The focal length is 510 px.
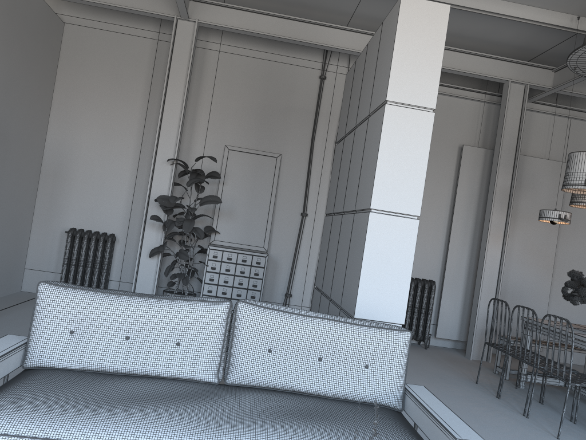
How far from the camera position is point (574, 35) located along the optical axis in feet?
20.9

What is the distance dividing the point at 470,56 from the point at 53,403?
263 inches

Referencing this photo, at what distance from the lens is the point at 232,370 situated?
8.86 ft

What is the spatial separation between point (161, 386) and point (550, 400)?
4.60m

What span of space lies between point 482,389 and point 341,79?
4555mm

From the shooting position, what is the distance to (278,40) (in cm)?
678

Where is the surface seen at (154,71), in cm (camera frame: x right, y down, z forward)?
(-196, -210, 718)

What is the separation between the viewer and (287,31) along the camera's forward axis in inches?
265

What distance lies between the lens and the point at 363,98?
4638 millimetres

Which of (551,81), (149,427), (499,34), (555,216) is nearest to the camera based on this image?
(149,427)

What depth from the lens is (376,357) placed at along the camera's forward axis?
2798 mm

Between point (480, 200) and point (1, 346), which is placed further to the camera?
point (480, 200)

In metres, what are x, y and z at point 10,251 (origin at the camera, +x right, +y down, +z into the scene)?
(-3.60, 0.40, 6.46)

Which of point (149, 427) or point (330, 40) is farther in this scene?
point (330, 40)

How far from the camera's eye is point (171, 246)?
23.6 ft

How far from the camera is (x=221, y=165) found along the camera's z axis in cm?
727

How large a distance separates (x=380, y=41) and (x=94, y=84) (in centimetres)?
452

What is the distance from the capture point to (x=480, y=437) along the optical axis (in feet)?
7.30

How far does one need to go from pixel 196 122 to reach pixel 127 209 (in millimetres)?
1560

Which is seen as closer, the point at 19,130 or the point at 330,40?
the point at 19,130

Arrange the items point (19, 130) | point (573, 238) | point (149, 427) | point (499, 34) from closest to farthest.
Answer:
1. point (149, 427)
2. point (19, 130)
3. point (499, 34)
4. point (573, 238)

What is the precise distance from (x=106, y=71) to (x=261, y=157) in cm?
248

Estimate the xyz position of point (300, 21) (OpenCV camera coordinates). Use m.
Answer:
(0.10, -2.64, 6.76)
